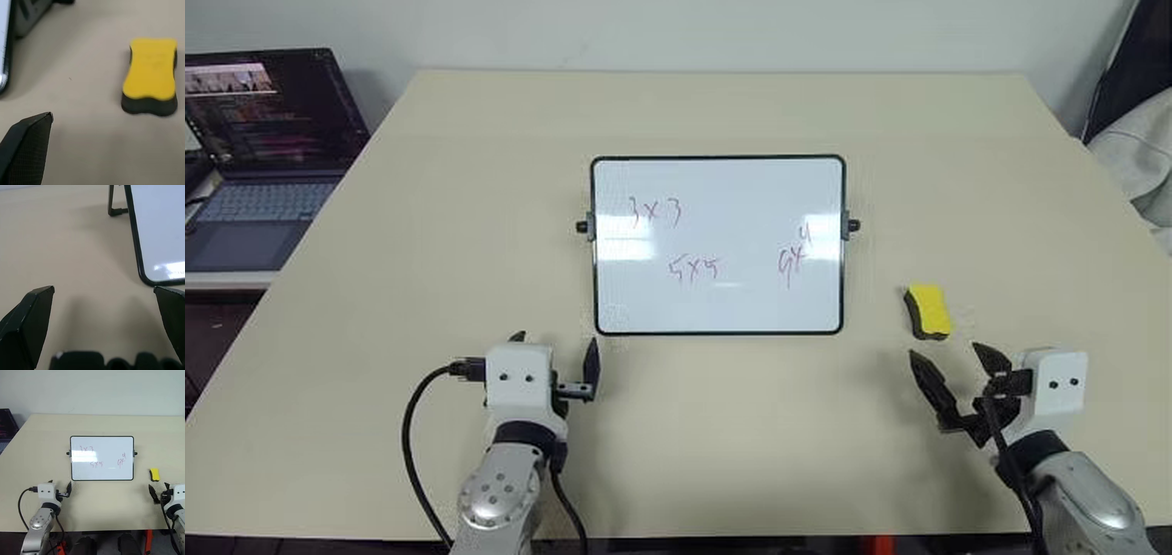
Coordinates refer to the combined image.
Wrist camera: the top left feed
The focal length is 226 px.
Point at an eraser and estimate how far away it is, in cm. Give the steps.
Pixel: (149, 76)
Opposite edges: (125, 77), (174, 77)
Span in pixels = 174 − 125 = 49 px
Real span ≈ 3.1 cm
Depth = focal length × real span ÷ span in pixels = 226 × 3.1 ÷ 49 = 14.3 cm
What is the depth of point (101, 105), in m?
0.153
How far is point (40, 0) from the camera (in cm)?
21.3
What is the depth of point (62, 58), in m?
0.186
